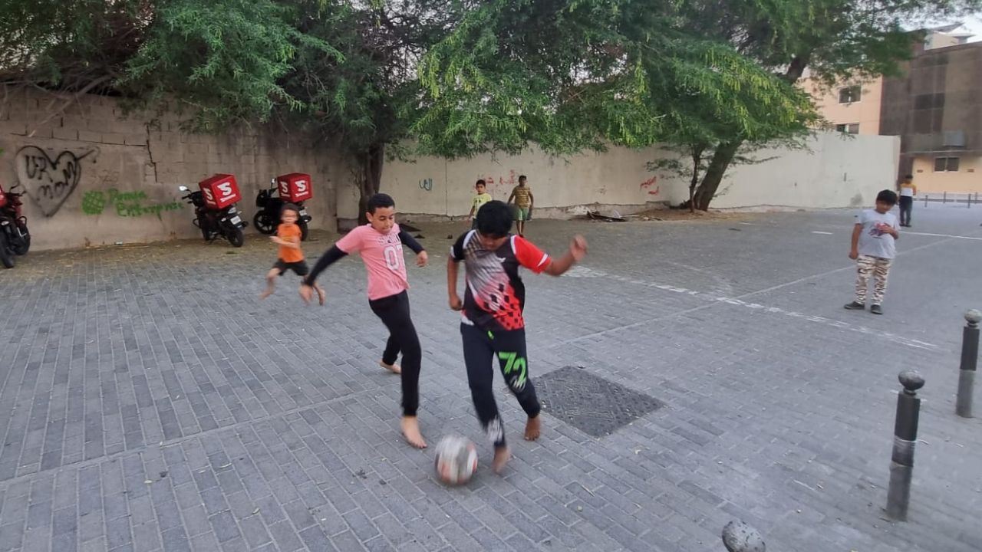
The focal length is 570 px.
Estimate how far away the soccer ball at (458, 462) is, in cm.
313.9
